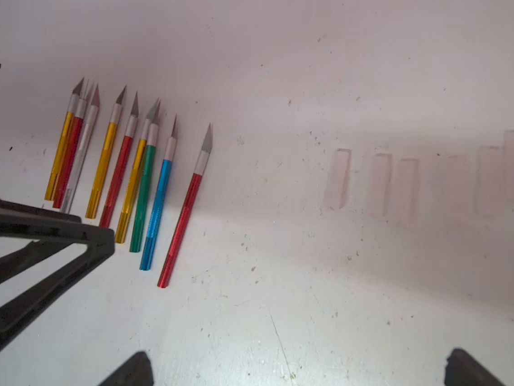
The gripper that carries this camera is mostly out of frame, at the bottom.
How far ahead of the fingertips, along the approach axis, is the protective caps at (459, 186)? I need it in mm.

In the gripper's forward direction, the gap from the tips to the protective caps at (459, 186) measures 119 mm.

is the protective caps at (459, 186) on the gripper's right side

yes

